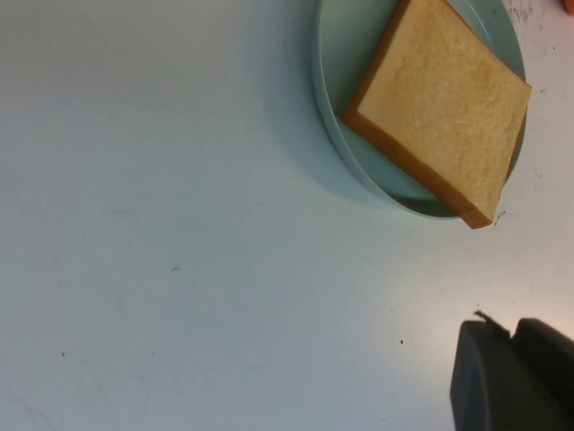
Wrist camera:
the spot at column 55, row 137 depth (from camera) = 22.5 cm.
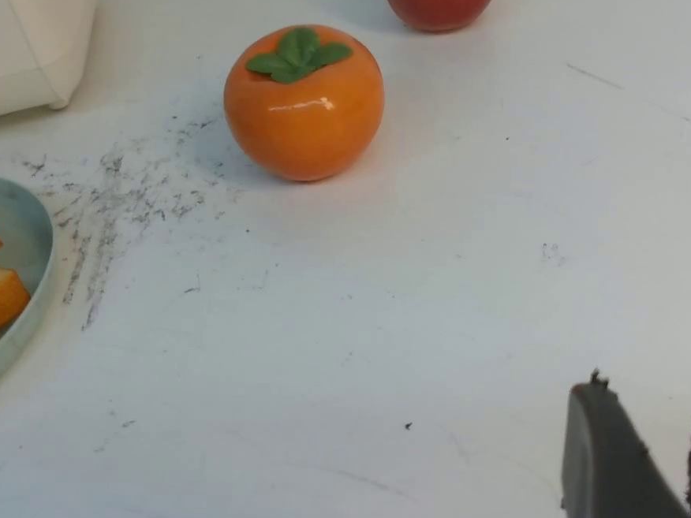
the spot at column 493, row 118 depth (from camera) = 40.2 cm.
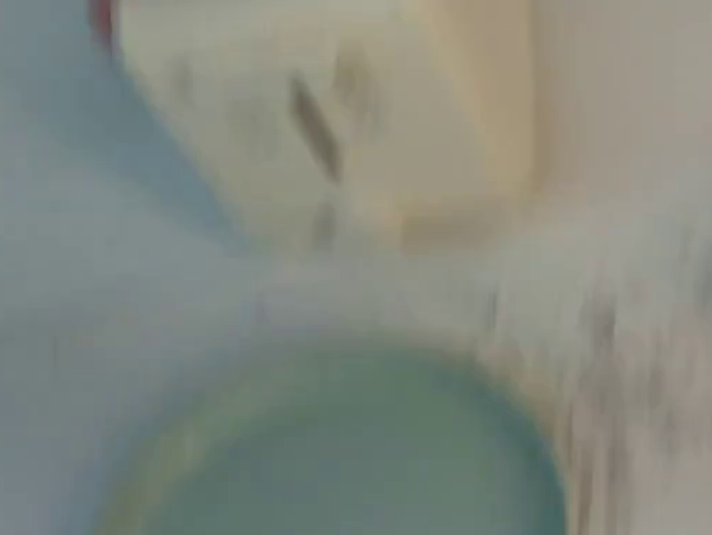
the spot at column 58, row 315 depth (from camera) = 60.6 cm.
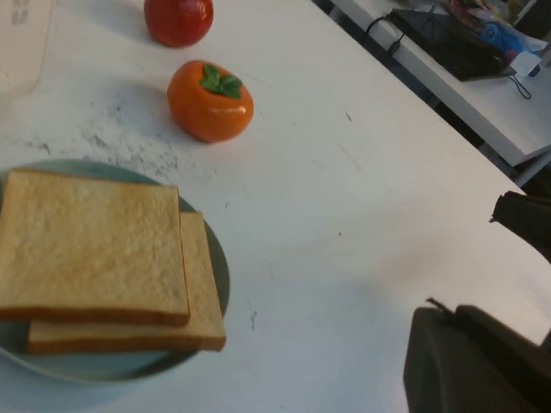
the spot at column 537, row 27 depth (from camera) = 138.8 cm.
